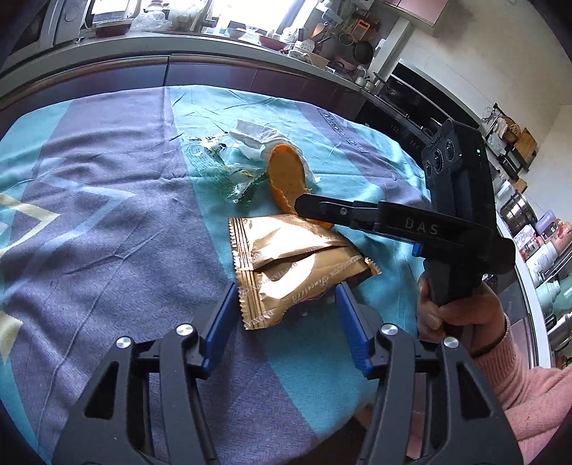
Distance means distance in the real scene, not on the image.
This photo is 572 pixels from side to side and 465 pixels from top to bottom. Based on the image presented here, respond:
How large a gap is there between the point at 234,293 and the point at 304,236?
6.0 cm

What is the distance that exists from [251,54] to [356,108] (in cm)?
107.7

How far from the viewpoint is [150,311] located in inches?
3.75

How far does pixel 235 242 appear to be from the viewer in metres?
0.140

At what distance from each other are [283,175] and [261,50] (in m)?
0.670

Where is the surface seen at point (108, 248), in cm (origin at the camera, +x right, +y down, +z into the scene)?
(-11.0, 1.0, 10.2)

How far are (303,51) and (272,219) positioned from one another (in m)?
1.110

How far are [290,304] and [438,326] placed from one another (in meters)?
0.118

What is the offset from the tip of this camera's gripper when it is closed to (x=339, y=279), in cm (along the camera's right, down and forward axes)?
(3.2, -0.5, 0.1)

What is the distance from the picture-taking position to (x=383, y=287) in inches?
7.11

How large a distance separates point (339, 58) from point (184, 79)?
1664 mm

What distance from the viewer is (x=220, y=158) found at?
0.197 meters

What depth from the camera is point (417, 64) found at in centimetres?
124.9

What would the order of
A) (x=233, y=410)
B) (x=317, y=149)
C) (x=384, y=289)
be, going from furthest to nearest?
(x=317, y=149) > (x=384, y=289) > (x=233, y=410)

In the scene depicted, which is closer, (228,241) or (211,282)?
(211,282)

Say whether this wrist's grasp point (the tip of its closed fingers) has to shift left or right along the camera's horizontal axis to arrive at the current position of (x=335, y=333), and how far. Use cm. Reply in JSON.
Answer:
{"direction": "right", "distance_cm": 3.2}

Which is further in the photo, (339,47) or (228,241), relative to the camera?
(339,47)

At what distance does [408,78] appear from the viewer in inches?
52.50

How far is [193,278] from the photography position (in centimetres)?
12.0

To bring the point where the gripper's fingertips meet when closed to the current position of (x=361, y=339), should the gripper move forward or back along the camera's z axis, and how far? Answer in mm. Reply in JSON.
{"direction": "back", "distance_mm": 55}

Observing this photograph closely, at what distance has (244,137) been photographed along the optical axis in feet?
0.600

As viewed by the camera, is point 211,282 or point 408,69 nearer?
point 211,282

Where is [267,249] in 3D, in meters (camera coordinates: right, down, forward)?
(-0.013, 0.011, 0.136)

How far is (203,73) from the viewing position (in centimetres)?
47.4

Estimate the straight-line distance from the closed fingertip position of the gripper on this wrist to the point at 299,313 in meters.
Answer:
0.020

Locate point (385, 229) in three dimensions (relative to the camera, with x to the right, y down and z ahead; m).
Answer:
(0.053, -0.001, 0.112)

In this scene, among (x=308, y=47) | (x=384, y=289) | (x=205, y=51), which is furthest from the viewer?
(x=308, y=47)
